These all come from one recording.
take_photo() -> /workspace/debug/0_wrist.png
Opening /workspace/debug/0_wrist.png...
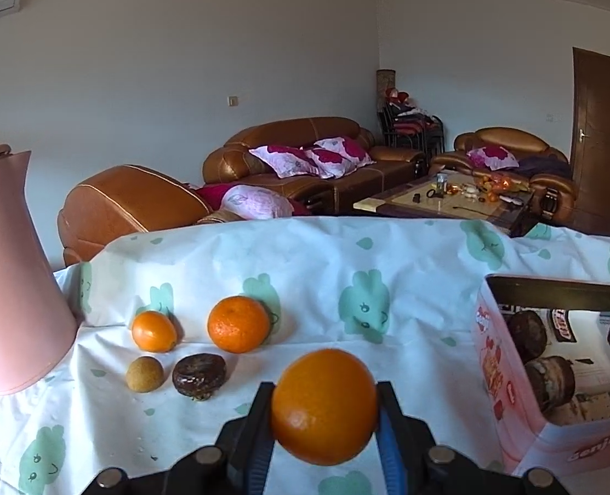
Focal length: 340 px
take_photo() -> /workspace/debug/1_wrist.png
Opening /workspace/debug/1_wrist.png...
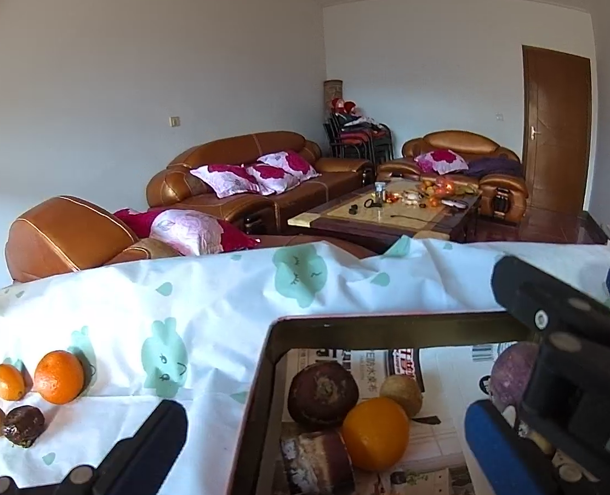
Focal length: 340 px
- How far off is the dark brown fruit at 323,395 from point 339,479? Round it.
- 0.06 m.
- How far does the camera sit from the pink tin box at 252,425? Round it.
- 0.15 m.
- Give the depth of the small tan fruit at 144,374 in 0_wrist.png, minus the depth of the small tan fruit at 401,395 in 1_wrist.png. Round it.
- 0.04 m.
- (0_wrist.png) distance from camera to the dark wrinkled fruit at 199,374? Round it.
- 0.20 m.
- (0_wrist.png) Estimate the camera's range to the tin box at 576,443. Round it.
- 0.10 m.
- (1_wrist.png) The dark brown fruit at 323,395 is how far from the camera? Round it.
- 0.17 m.
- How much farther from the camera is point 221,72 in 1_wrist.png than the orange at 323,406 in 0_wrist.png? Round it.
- 2.83 m.
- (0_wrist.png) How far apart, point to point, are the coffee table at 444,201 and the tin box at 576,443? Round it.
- 1.75 m.
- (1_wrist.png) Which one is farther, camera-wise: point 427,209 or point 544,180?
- Point 544,180.
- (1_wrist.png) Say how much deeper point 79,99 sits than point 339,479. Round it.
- 1.73 m.
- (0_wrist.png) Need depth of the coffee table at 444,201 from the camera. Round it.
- 1.70 m.
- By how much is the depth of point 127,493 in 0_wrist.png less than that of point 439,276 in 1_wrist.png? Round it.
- 0.18 m.
